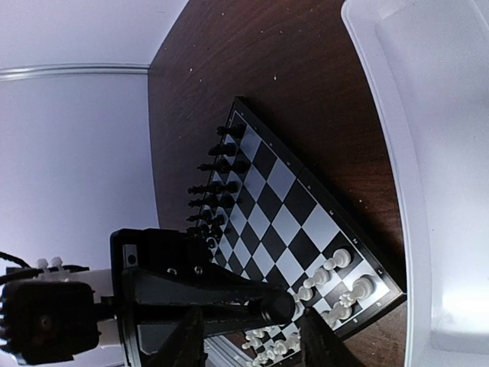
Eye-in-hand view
the white tray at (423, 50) gripper-relative location (millimetres) = 119 to the right, 116 up, 96 forward
fingertips nearer the chessboard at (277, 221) or the black pawn at (221, 149) = chessboard
